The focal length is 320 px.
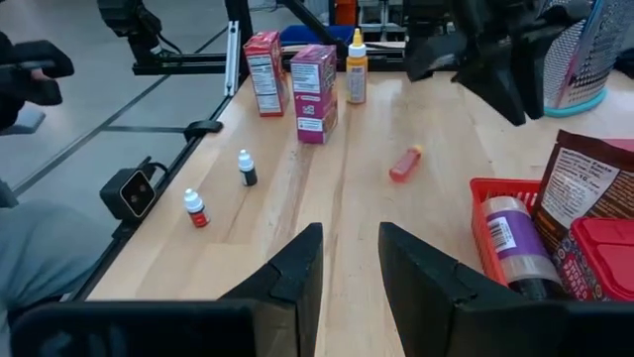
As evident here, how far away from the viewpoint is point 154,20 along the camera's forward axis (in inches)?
27.71

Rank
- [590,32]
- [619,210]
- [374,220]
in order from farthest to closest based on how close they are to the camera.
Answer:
[590,32], [374,220], [619,210]

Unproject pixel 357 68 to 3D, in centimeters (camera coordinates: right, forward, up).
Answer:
(6.4, 52.5, 18.3)

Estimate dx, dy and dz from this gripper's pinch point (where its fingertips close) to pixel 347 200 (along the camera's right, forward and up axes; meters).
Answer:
(0.024, 0.273, -0.006)

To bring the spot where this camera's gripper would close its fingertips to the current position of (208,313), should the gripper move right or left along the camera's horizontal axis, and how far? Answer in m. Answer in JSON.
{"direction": "left", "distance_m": 0.022}

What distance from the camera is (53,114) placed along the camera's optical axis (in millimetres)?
2503

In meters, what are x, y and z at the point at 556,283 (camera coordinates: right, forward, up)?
(0.178, 0.236, -0.077)

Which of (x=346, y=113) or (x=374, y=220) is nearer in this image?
(x=374, y=220)

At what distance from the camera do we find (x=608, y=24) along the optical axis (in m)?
0.430

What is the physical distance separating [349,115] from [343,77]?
15.3cm

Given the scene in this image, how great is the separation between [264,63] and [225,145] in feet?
0.452

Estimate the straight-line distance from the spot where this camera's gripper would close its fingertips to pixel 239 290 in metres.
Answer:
0.054

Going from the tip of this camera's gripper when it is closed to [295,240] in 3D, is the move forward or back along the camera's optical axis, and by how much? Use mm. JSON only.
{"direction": "back", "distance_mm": 20}

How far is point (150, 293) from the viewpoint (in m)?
0.304

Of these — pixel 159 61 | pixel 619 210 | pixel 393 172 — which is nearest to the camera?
pixel 619 210

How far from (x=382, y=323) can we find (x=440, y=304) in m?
0.228

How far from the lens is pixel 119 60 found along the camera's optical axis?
3.361 metres

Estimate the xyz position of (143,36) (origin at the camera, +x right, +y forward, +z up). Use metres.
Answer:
(-0.382, 0.692, 0.315)

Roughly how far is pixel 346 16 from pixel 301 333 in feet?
8.781

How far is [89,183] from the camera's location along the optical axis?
179.8 centimetres

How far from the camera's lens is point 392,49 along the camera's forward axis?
71.4 centimetres

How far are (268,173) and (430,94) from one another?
33.7 centimetres

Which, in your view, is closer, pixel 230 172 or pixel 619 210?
pixel 619 210

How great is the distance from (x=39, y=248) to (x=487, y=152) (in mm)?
871

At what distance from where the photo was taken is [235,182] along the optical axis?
0.422 m

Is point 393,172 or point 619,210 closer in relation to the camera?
point 619,210

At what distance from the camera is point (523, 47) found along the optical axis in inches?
11.85
